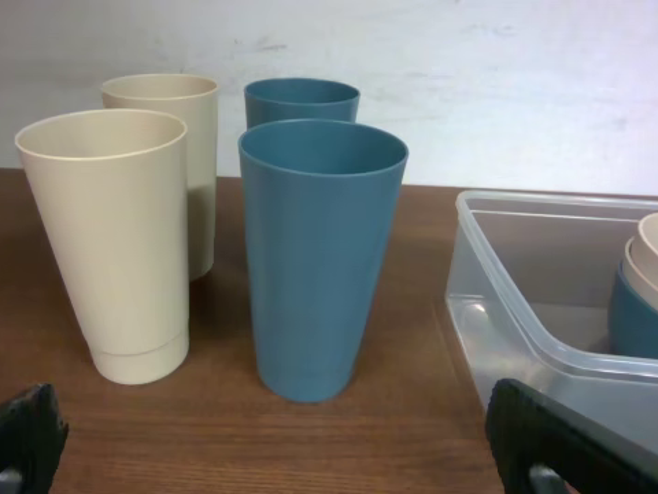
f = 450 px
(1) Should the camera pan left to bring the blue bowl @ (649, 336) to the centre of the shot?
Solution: no
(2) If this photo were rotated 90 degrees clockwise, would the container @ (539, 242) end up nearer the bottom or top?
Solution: bottom
